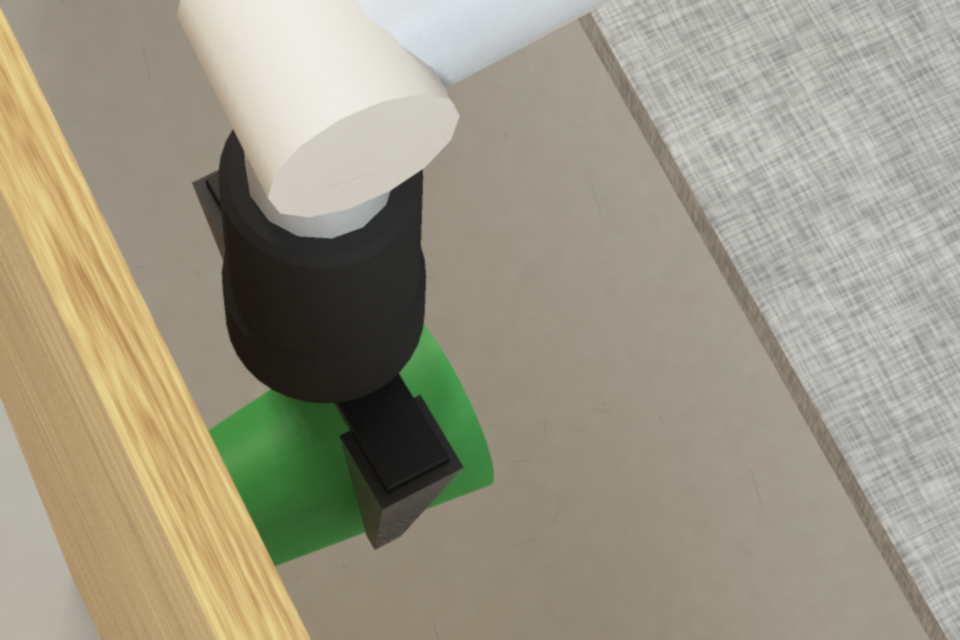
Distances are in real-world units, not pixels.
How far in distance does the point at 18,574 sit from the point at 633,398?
0.42 meters

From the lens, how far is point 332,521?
4.008 feet

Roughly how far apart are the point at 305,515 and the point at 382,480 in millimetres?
119

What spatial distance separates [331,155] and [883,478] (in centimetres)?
48.1

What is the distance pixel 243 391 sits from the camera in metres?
2.21

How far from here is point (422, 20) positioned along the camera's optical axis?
0.93 metres

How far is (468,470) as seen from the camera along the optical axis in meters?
1.23

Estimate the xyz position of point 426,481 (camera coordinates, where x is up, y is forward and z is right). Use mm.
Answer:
(-54, 1109, -18)

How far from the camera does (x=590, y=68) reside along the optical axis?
229.8cm

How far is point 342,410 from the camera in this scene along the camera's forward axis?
111.1 centimetres

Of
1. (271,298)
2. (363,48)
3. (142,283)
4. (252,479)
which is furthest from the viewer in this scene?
(142,283)

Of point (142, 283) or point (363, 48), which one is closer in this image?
point (363, 48)

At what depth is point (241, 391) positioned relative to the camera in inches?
86.94

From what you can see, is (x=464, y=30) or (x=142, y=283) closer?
(x=464, y=30)

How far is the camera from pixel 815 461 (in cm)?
218.4

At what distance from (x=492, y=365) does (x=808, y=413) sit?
2.755 feet

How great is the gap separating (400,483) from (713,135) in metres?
0.36

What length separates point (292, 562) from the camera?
2.16 m

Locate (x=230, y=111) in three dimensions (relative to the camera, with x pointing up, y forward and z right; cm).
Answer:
(5.9, 94.5, -7.1)

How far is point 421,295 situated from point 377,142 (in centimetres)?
15.6

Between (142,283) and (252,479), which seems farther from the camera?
(142,283)

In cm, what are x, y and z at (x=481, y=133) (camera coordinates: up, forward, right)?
(12.8, 228.0, 0.1)

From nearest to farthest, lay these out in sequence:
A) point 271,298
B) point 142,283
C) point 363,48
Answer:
1. point 363,48
2. point 271,298
3. point 142,283
